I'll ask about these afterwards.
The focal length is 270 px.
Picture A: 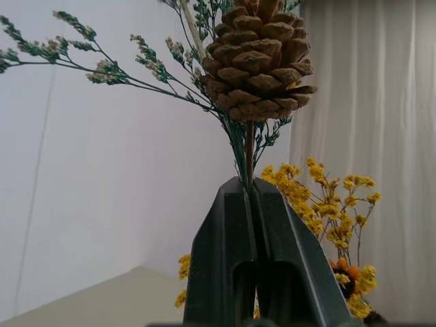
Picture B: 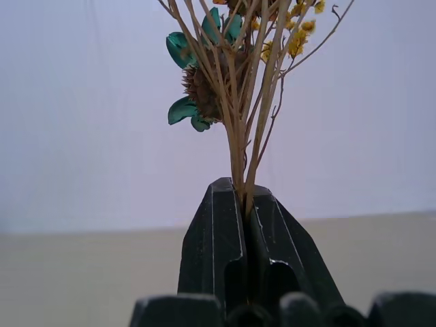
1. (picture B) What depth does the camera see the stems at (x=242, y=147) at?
~0.085 m
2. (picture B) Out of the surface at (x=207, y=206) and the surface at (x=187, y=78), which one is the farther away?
the surface at (x=187, y=78)
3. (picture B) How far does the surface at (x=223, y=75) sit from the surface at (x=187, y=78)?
~0.025 m
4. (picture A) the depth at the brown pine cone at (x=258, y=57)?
~0.085 m
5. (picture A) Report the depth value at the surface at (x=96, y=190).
~0.645 m
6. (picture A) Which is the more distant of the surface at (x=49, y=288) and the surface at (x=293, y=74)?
the surface at (x=49, y=288)
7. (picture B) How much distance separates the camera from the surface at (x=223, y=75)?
~0.083 m
